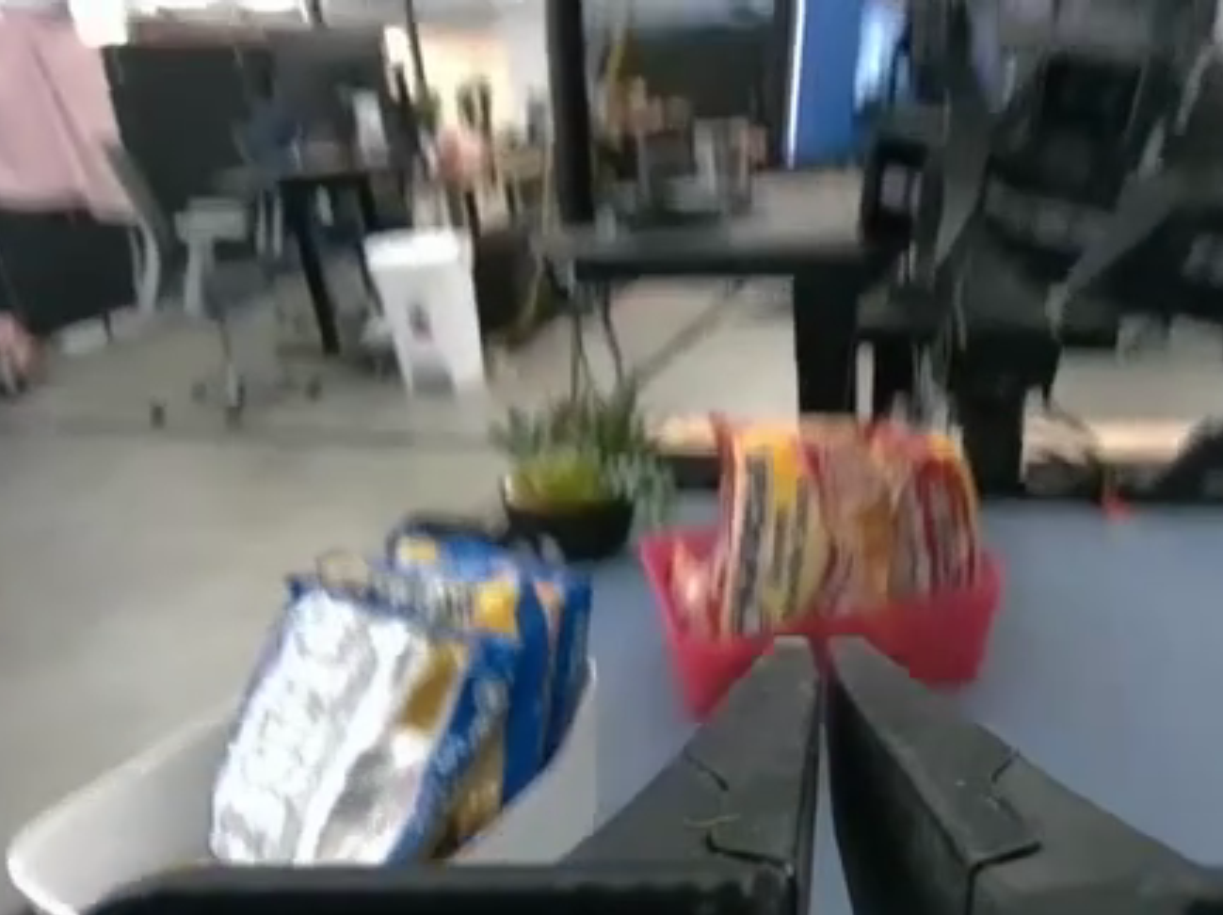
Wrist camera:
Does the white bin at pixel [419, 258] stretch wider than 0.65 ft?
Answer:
yes
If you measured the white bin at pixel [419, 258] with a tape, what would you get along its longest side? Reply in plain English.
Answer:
Roughly 2.1 ft at its longest.
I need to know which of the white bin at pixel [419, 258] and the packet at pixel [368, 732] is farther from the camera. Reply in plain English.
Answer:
Looks like the white bin.
